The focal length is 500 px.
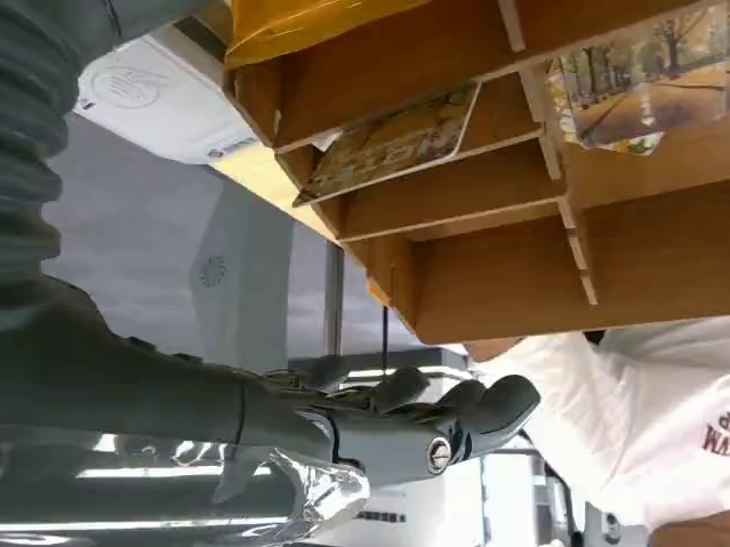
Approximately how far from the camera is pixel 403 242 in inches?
10.83

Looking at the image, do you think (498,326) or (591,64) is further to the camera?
(498,326)

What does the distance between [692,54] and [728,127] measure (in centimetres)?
4.4

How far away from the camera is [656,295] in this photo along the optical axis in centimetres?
21.4

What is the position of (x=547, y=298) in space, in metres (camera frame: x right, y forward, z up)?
(0.090, 0.238, -0.012)

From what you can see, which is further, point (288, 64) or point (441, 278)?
point (441, 278)

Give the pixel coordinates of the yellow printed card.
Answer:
[395,139]

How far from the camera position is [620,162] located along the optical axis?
0.221 metres

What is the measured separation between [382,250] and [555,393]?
0.468 meters

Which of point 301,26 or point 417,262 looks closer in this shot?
point 301,26

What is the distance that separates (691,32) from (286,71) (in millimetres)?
147

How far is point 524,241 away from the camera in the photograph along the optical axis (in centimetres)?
25.4

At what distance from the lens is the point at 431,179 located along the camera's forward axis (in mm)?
206

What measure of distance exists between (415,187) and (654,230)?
0.117 meters

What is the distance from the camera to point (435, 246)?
0.281 meters

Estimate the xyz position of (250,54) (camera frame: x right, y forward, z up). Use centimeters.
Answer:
(-3.7, 16.4, 7.2)

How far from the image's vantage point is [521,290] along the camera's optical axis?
0.246 m

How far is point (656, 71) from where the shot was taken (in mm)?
178
